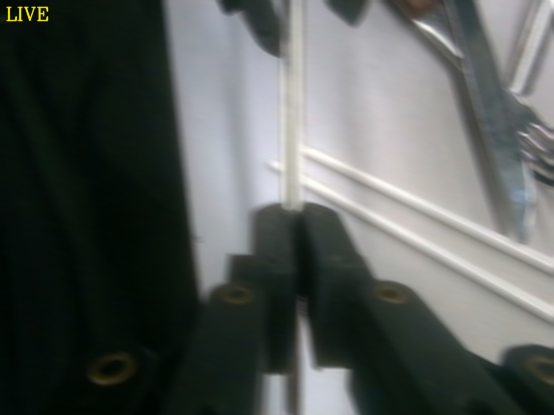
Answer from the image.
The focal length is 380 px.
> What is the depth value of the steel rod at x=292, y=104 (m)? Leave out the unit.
0.095
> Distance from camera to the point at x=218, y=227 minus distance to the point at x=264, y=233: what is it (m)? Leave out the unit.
0.070
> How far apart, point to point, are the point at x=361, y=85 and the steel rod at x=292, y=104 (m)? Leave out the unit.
0.084
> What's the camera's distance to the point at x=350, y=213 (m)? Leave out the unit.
0.159
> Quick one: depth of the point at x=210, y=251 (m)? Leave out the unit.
0.156
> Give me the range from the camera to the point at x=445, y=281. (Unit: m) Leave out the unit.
0.155
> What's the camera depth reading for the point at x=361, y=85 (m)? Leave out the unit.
0.167
